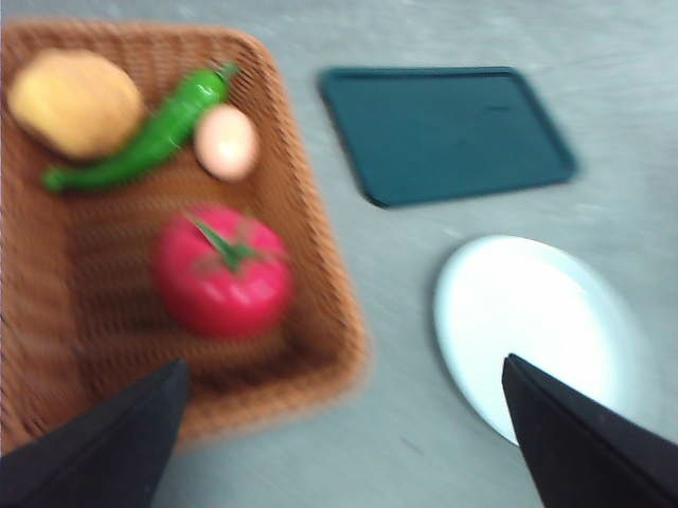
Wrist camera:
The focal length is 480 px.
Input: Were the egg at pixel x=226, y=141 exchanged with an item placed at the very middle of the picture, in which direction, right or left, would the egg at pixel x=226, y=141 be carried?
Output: right
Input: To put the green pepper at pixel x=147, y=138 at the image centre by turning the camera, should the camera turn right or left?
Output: left
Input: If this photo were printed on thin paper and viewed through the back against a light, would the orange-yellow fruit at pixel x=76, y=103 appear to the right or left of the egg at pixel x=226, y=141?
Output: right
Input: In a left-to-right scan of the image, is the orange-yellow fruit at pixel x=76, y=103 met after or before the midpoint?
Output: before
